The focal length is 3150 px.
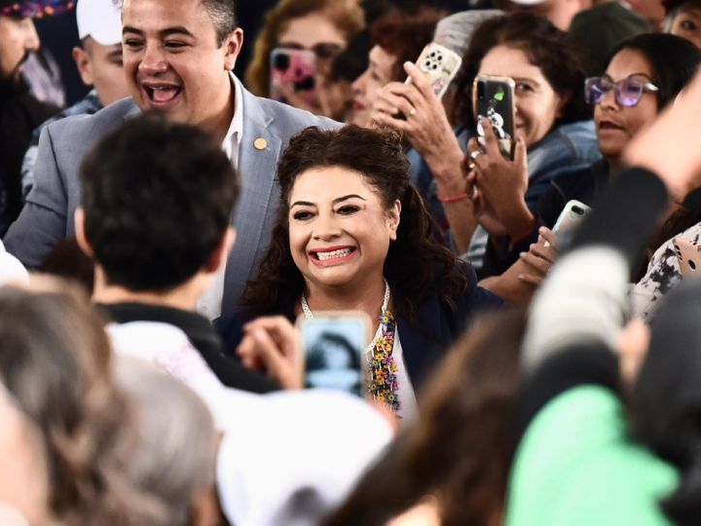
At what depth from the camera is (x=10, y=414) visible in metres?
3.49

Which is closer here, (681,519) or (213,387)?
(681,519)

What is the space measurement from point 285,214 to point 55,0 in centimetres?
312

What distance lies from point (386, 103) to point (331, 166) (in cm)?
166

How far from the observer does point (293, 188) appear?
24.0 feet

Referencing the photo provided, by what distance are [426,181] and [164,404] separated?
250 inches

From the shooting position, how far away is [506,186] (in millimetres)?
8683

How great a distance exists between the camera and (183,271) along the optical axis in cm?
461

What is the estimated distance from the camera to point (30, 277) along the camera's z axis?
5.57m

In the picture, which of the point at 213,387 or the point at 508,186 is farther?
the point at 508,186

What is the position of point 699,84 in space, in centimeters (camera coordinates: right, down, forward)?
(42, -22, 381)

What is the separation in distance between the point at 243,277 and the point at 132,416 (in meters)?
3.91

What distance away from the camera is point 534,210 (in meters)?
9.03

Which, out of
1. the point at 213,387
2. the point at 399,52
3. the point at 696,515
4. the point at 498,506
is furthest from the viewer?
the point at 399,52

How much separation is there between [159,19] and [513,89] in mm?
1289

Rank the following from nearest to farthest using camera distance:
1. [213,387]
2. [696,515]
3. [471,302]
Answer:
1. [696,515]
2. [213,387]
3. [471,302]

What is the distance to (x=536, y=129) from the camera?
30.9ft

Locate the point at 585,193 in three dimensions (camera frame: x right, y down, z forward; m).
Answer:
(0.66, -0.19, 8.80)

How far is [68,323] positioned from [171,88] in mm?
4308

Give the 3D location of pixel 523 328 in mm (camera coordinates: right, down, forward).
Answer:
(205, 78, 3726)

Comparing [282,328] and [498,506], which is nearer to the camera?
[498,506]

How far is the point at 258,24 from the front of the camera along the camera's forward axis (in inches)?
464

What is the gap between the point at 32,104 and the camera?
33.4 ft
